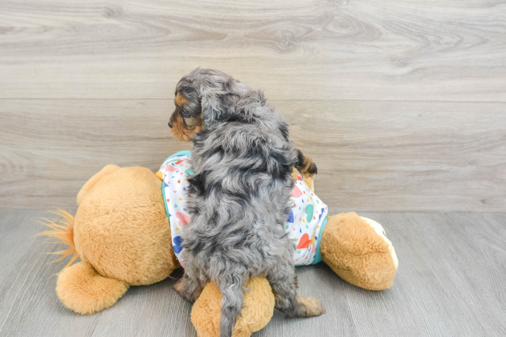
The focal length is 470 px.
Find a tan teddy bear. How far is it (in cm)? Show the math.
Position in the image: (148, 253)
Opposite edges: (45, 232), (394, 268)
Apparent size = sqrt((394 - 45)^2 + (268 - 232)^2) = 351 px
Actual size ≈ 48.0 cm
Depth = focal length * actual size / apparent size = 470 * 48.0 / 351 = 64.3 cm
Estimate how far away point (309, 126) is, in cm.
81.6
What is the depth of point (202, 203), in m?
0.587
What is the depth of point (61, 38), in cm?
76.6
